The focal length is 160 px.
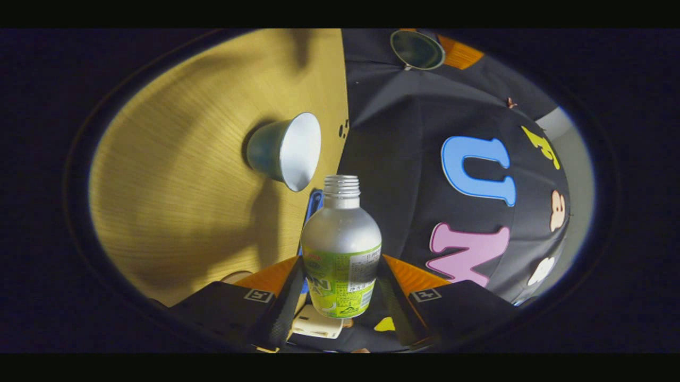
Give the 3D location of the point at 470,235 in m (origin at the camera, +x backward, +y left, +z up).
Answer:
(-0.371, -0.421, -0.116)

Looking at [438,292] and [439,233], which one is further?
[439,233]

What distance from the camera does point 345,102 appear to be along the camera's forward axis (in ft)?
1.63

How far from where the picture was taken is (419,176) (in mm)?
470

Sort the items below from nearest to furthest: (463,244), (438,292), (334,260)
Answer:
(438,292), (334,260), (463,244)

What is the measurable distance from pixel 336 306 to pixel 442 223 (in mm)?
437

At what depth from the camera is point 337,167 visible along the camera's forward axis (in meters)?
0.57

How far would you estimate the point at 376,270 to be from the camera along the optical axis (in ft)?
0.42

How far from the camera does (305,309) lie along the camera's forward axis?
0.46m

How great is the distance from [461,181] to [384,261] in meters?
0.48

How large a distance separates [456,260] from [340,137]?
0.62 meters

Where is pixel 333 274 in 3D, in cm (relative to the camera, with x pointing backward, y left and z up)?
(-10.8, 0.5, -5.9)

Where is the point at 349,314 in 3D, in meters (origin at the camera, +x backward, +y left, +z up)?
(-0.120, -0.009, -0.124)

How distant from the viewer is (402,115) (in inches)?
20.31

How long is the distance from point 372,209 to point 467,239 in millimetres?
351

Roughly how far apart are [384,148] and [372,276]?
1.703 feet

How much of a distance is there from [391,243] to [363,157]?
13.54 inches

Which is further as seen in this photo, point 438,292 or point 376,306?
point 376,306

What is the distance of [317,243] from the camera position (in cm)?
10.9

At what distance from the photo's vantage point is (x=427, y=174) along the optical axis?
46.1cm

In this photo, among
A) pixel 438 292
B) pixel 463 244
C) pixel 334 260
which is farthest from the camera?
pixel 463 244

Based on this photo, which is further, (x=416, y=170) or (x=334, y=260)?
(x=416, y=170)

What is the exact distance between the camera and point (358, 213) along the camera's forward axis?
0.394ft
